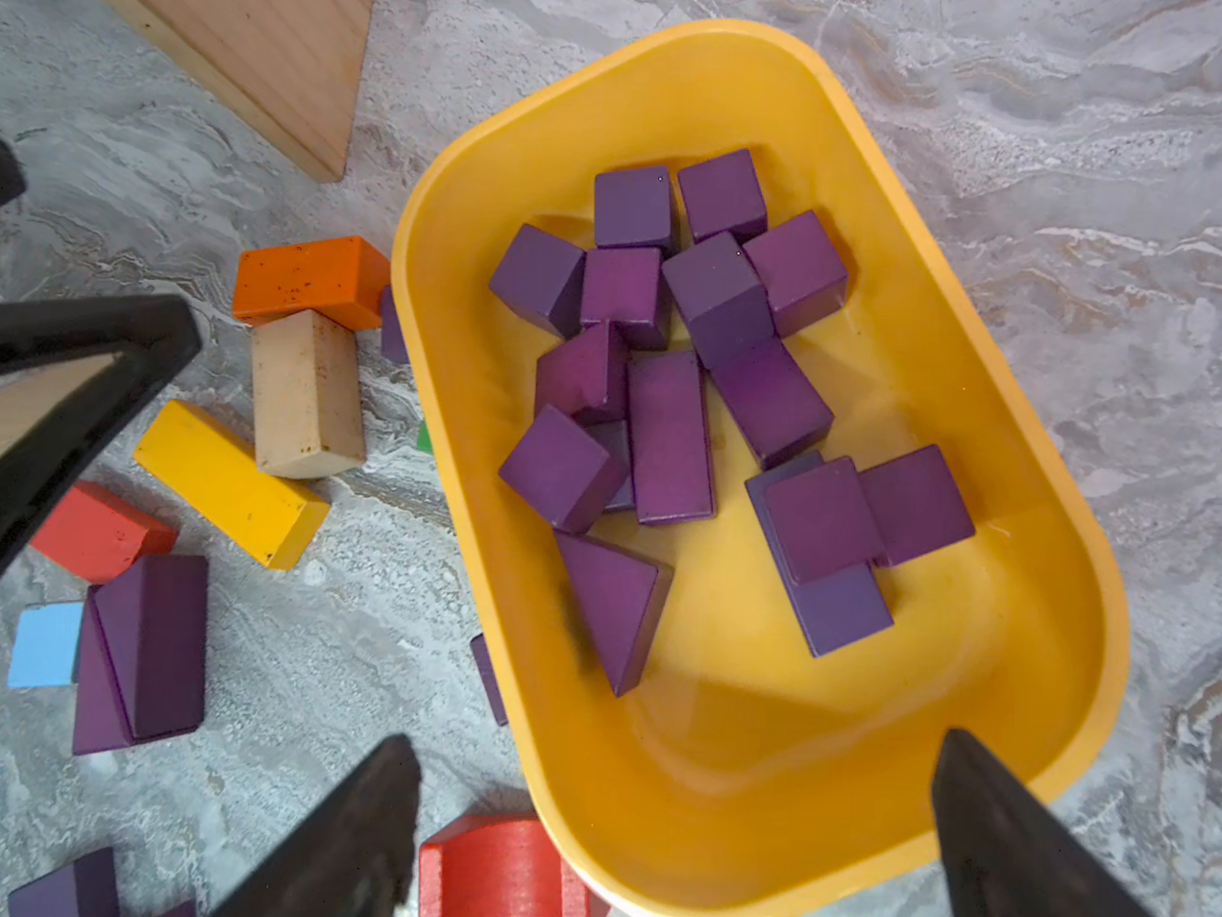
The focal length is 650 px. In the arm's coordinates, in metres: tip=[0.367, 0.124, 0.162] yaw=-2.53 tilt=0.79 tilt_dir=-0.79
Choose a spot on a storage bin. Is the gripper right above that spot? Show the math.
Storage bin: at (789, 733)
Where the gripper would land: (736, 689)
Offset right in the image: about 0.018 m
Offset up in the image: about -0.013 m
Image right, in the arm's axes = (cos(yaw), sin(yaw)) = (cos(-2.53), sin(-2.53)) = (-0.819, -0.574)
Image up, in the arm's axes = (-sin(yaw), cos(yaw)) = (0.574, -0.819)
Move = offset right * image right + offset up * image up = 0.018 * (-0.819, -0.574) + (-0.013) * (0.574, -0.819) = (-0.022, 0.000) m
Goal = tip + move = (0.367, 0.124) + (-0.022, 0.000) = (0.345, 0.124) m
Length of the move = sqrt((-0.022)^2 + 0.000^2) = 0.022 m
Lined up (within 0.02 m)? 0.022 >= 0.02, so no
